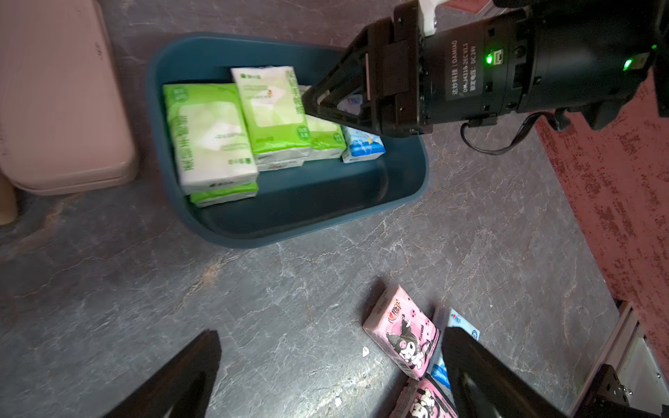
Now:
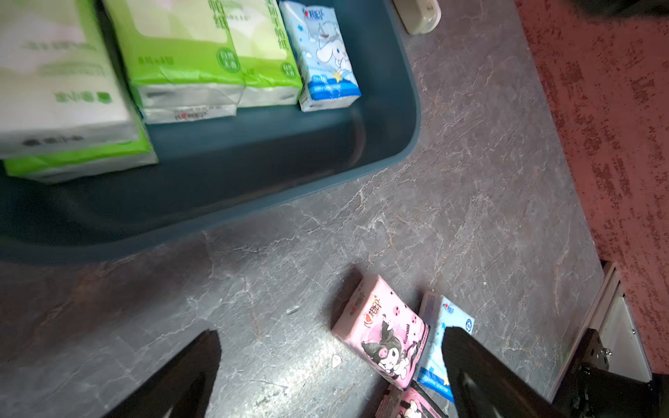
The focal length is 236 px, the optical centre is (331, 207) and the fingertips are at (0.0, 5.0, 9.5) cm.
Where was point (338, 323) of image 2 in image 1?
[367, 320]
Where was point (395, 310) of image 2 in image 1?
[412, 312]
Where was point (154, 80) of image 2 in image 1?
[263, 150]
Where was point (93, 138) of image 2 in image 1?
[237, 182]
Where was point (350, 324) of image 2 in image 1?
[377, 319]
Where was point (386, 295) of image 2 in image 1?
[404, 300]
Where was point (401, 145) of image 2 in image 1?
[415, 187]
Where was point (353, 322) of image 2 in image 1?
[380, 317]
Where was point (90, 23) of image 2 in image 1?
[242, 122]
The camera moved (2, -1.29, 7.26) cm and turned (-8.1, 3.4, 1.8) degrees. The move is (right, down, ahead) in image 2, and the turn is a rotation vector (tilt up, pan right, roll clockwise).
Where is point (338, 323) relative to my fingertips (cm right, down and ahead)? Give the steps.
Match in image 1: (367, 320)
Lens distortion: small
Without the rotation = (367, 320) rotated by (8.1, -3.4, -1.8) degrees = (354, 280)
Disparity in y = 280 - 323 = -43 px
Pixels from centre = 280 - 207 = 73 px
Depth = (focal length * move down - pixels from centre * move ahead) / disparity = (236 * (-1.29) - 73 * 7.26) / (-43) = (-304.44 - 529.98) / (-43) = -834.42 / (-43) = 19.4 cm
Right of the camera ≈ 0.5 cm
Down from the camera ≈ 9.0 cm
From the fingertips = (right, down, depth) - fingertips = (0.5, 9.0, 19.4) - (0.0, 5.0, 9.5) = (0.5, 4.0, 9.9) cm
Between the fingers? no
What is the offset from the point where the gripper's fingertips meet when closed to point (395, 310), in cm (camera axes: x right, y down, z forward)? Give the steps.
Match in image 1: (412, 312)
Lens distortion: small
Without the rotation = (412, 312) rotated by (8.1, -3.4, -1.8) degrees = (396, 271)
Disparity in y = 271 - 310 = -39 px
Pixels from centre = 271 - 207 = 64 px
Depth = (focal length * move down - pixels from centre * move ahead) / disparity = (236 * (-1.29) - 64 * 7.26) / (-39) = (-304.44 - 464.64) / (-39) = -769.08 / (-39) = 19.7 cm
Right of the camera ≈ 5.4 cm
Down from the camera ≈ 8.1 cm
From the fingertips = (right, down, depth) - fingertips = (5.4, 8.1, 19.7) - (0.0, 5.0, 9.5) = (5.4, 3.1, 10.2) cm
Between the fingers? no
